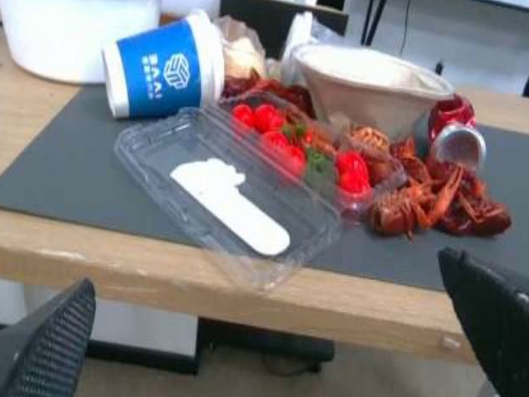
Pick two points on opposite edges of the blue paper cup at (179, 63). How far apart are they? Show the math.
Physical span ≈ 12.4 cm
Edges: (106, 85), (222, 51)
Span in pixels = sqrt((222 - 106)^2 + (85 - 51)^2) = 121 px
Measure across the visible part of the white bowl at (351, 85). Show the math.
Physical span ≈ 14.6 cm
Edges: (301, 70), (430, 109)
Span in pixels = sqrt((430 - 301)^2 + (109 - 70)^2) = 135 px
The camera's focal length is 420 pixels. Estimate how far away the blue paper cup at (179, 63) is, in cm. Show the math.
Depth = focal length * physical span / span in pixels = 420 * 12.4 / 121 = 43.0 cm
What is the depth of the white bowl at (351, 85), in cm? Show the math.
Depth = focal length * physical span / span in pixels = 420 * 14.6 / 135 = 45.4 cm
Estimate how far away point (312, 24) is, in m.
0.54
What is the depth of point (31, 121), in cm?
40.4
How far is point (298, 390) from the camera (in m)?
1.21
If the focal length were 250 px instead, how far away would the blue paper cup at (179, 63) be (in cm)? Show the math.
Depth = focal length * physical span / span in pixels = 250 * 12.4 / 121 = 25.6 cm
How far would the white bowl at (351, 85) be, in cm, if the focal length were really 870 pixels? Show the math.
Depth = focal length * physical span / span in pixels = 870 * 14.6 / 135 = 94.1 cm
